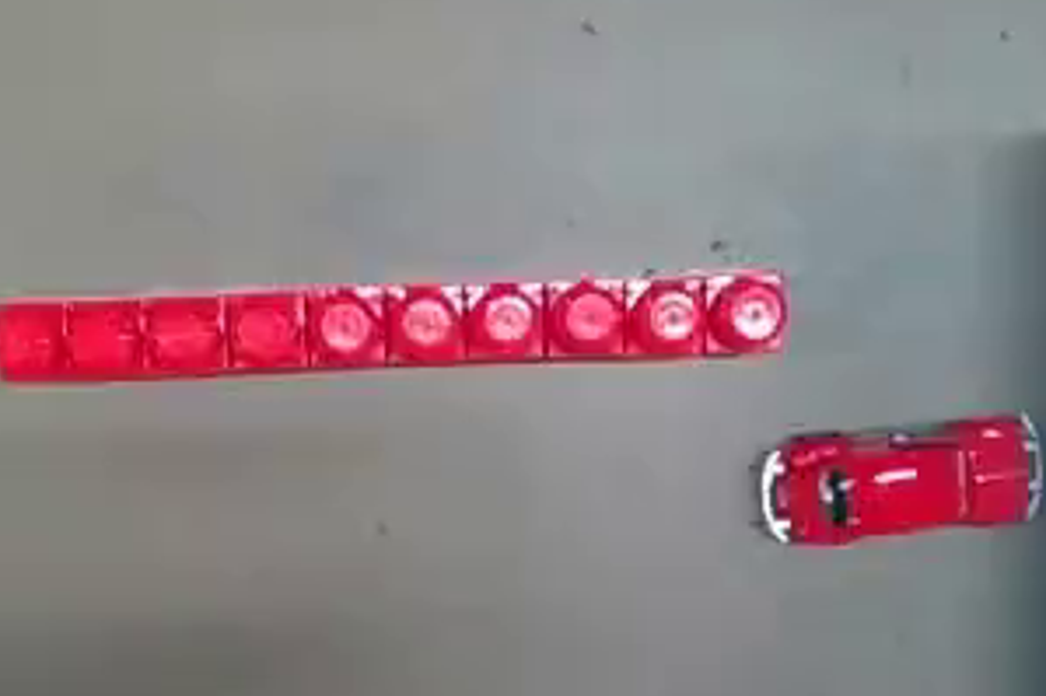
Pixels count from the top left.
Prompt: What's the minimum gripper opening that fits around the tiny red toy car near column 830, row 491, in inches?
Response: 1.6

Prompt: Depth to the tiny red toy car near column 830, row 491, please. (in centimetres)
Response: 54.1

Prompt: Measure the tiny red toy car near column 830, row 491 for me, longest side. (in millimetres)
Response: 111

